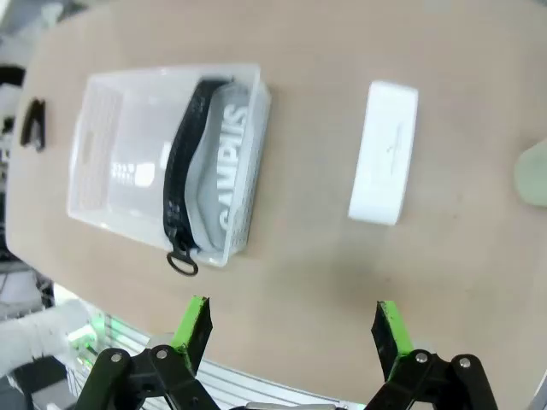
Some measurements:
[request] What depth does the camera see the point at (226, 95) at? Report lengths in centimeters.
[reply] Approximately 33.2 cm.
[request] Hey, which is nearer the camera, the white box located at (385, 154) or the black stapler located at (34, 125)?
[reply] The white box is closer to the camera.
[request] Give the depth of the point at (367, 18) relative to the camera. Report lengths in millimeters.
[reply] 325 mm.
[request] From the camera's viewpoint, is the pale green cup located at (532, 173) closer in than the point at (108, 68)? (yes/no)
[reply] Yes
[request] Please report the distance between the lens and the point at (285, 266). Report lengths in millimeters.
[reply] That's 399 mm.
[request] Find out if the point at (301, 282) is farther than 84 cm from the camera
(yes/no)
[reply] No
